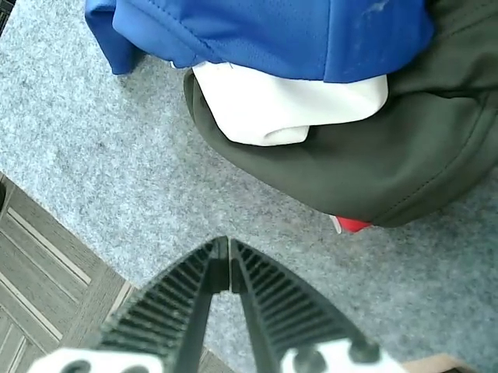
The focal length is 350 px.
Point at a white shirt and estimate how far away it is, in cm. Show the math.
Position in the image: (288, 109)
Endpoints: (206, 101), (373, 114)
Span in pixels = √((373 - 206)² + (114 - 101)²) = 168 px
True span ≈ 8.4 cm
Depth = focal length · true span / span in pixels = 350 · 8.4 / 168 = 17.5 cm
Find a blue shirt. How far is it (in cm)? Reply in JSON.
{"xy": [272, 30], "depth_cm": 13.7}
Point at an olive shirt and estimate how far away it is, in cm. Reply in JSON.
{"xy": [404, 155], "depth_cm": 16.7}
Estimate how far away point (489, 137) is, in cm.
16.6
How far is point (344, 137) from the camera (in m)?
0.182
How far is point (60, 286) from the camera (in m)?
1.215
